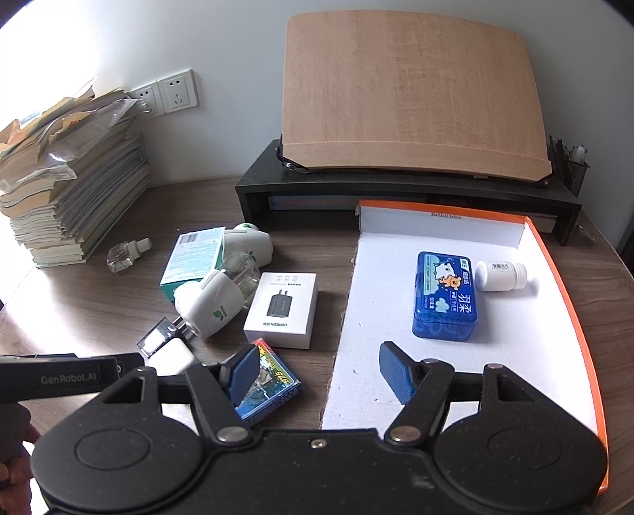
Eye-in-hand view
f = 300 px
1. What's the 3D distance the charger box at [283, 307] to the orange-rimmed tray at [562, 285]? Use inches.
11.1 in
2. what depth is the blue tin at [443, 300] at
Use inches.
9.7 in
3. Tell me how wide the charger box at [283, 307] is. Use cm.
6.1 cm
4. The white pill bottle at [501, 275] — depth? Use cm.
26.8 cm
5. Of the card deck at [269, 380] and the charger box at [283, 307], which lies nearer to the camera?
The card deck
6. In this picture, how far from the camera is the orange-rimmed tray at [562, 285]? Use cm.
22.4 cm
